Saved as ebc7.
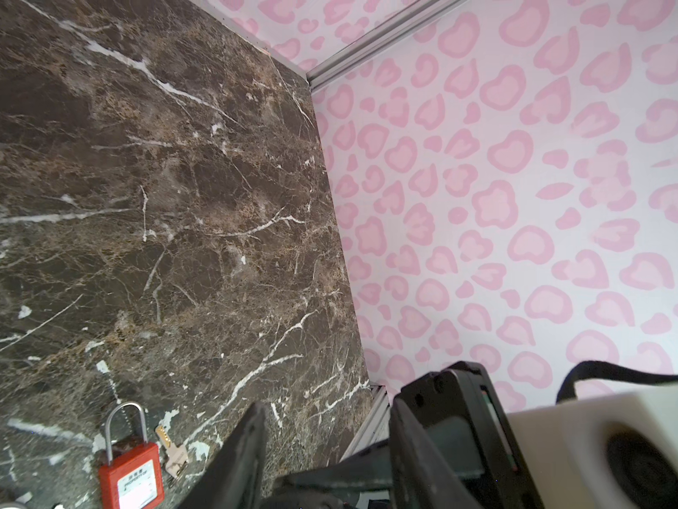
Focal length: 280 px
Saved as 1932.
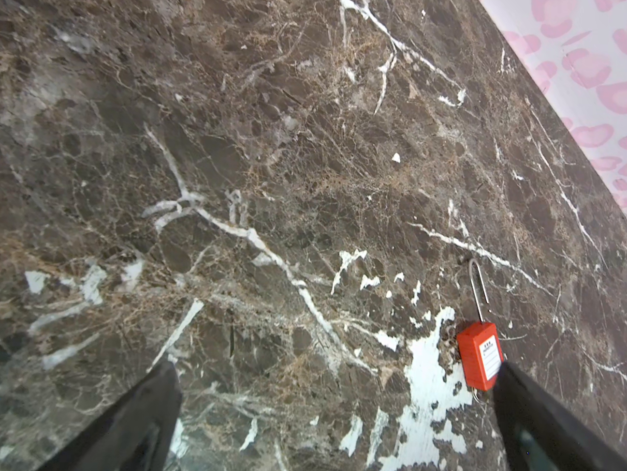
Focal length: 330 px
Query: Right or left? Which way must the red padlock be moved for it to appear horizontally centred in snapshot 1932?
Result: left
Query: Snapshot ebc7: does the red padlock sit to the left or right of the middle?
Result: left
